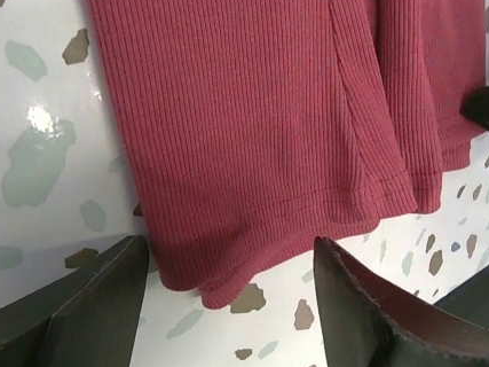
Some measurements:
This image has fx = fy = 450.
Compared with the fingertips, the red cloth at pixel (234, 1) sits off to the side by 0.3 cm right.
The axial distance from the jaws to the red cloth at pixel (234, 1) is 4.7 cm.
